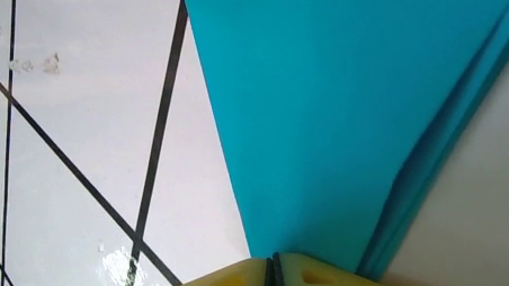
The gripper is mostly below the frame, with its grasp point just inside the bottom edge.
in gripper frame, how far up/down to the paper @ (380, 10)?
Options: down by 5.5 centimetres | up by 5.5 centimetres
up by 5.5 centimetres
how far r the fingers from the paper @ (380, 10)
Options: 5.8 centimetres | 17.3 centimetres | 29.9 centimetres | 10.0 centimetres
5.8 centimetres
